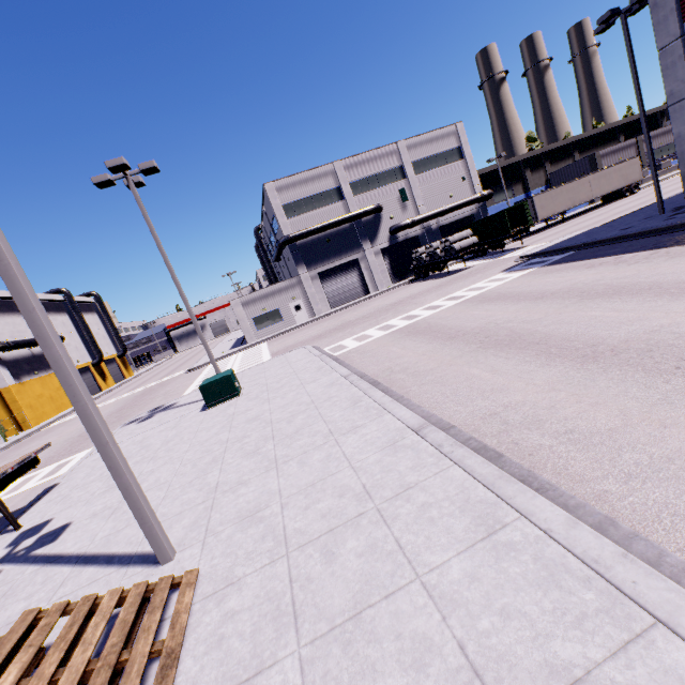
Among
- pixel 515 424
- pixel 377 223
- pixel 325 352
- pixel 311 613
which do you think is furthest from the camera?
pixel 377 223

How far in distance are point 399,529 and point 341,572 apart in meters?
0.79

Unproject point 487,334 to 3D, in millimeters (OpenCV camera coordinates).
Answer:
(4469, -247, 10555)

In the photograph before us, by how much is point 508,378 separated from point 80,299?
6940cm

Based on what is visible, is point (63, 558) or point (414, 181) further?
point (414, 181)

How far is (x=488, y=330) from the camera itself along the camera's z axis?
10.9m

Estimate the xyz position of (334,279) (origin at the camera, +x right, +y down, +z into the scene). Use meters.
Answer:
(-0.92, -7.17, 39.22)

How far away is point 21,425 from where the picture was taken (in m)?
36.2

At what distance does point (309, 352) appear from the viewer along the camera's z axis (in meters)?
17.6

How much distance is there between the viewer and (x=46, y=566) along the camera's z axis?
6.32 m

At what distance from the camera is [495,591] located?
293cm

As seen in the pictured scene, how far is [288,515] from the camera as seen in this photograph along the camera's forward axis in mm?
5051

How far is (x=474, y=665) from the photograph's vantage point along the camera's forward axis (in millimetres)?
2492

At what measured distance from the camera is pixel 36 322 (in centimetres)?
438

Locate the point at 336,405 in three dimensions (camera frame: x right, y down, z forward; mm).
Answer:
(-150, 1598, 8742)

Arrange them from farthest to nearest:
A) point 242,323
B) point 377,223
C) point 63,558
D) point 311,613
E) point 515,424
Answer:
point 377,223
point 242,323
point 63,558
point 515,424
point 311,613

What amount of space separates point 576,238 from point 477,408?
67.6ft

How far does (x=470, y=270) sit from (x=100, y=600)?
29105mm

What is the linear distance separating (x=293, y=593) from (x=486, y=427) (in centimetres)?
385

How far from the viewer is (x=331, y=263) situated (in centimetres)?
3866

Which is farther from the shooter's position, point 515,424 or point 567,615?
point 515,424

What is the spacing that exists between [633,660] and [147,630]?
14.3 feet
